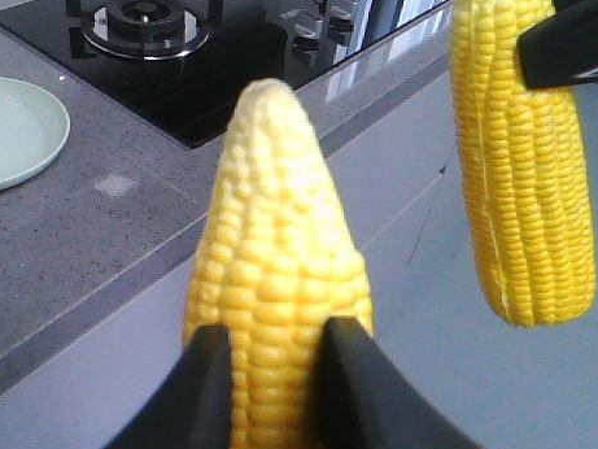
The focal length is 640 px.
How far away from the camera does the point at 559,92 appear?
0.263 metres

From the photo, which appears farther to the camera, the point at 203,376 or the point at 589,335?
the point at 589,335

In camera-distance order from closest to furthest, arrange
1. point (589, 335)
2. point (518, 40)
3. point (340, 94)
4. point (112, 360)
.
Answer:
1. point (518, 40)
2. point (112, 360)
3. point (340, 94)
4. point (589, 335)

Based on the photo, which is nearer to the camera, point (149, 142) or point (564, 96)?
point (564, 96)

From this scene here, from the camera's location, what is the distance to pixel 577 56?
0.789ft

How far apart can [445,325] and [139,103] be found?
1.265 metres

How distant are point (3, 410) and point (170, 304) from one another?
0.632ft

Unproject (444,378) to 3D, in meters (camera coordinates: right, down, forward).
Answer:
(0.367, 0.390, 1.656)

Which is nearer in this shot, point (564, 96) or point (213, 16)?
point (564, 96)

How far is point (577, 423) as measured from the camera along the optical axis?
5.287 feet

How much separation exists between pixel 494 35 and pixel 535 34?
0.050 ft

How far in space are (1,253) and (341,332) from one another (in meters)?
0.545

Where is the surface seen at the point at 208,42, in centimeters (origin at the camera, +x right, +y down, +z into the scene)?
(-12.4, -25.0, 86.8)

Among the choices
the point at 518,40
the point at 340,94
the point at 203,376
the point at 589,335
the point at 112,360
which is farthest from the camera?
the point at 589,335

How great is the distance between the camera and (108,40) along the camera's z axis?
83.6 cm

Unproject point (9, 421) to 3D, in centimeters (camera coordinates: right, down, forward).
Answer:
(-24.9, 16.9, 55.0)

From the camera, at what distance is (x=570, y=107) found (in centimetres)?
26.7

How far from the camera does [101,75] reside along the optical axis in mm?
788

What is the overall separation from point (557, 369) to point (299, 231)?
5.734ft

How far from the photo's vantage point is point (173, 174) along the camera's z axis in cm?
67.9

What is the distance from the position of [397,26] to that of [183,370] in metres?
0.981

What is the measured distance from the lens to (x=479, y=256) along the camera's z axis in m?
0.307

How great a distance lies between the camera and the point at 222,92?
798 millimetres
